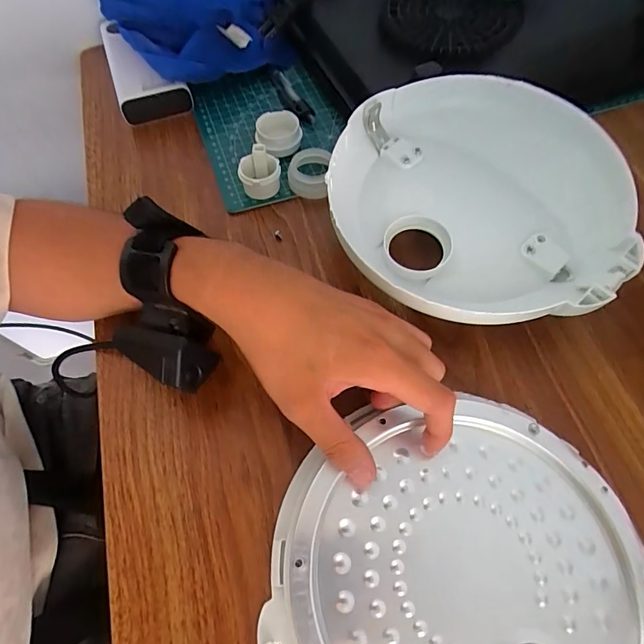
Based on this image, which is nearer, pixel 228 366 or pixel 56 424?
pixel 228 366

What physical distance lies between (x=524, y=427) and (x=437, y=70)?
280 millimetres

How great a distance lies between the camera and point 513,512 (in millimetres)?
241

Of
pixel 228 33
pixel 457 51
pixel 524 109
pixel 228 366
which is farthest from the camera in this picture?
pixel 228 33

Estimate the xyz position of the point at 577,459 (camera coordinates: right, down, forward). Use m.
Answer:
(0.145, 0.079, 0.248)

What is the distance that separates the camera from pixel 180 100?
0.425m

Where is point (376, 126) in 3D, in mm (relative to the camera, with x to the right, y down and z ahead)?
(42, -154, 351)

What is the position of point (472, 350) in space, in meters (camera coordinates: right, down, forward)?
(0.105, 0.021, 0.307)

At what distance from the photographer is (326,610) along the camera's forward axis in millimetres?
217

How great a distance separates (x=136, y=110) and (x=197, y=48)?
0.087 m

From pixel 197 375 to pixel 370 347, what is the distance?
0.341 feet

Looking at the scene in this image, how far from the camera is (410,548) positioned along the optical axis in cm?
23.0

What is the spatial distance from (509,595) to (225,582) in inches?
5.94

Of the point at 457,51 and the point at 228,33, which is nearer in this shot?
the point at 457,51

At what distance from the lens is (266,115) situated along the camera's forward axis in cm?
39.1

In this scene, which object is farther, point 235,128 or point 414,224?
point 235,128

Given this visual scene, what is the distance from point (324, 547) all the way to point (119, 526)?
0.406ft

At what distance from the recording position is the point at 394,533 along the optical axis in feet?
0.770

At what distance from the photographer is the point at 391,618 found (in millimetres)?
214

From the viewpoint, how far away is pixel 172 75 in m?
0.416

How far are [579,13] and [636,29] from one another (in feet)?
0.217

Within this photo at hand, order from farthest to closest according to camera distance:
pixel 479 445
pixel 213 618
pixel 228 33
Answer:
pixel 228 33
pixel 479 445
pixel 213 618

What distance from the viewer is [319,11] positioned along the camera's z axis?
1.525 ft
